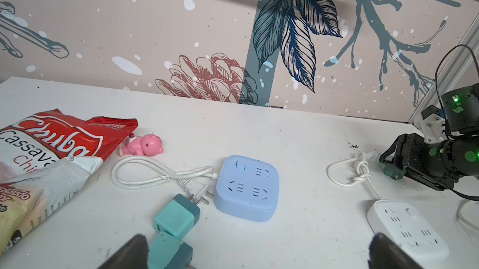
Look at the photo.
What lateral correction lines the TCP up with the blue cube socket seen at 246,198 (mm)? Use signs: + is right. Answer: -13
the chips bag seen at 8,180 less than 130 millimetres from the end effector fingertips
Reply YES or NO. Answer: NO
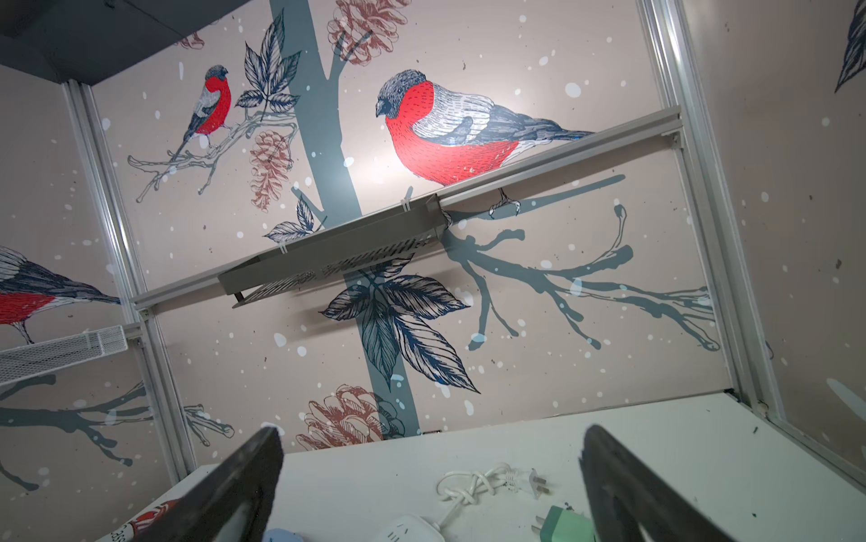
What lateral correction lines the TCP up with the green plug (mm)? Use signs: + is right. Answer: 141
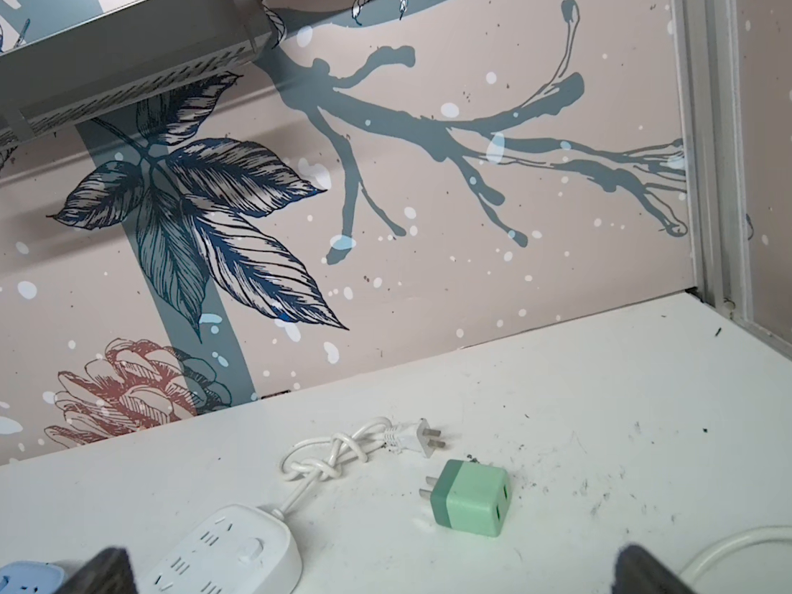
What lateral correction lines the TCP up with the green plug (mm)? Use signs: + is right. Answer: 68
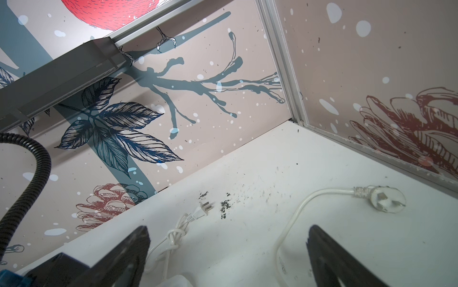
What lateral correction lines the TCP up with the plug seen at 201,210 (mm)? Positive means right. Answer: -57
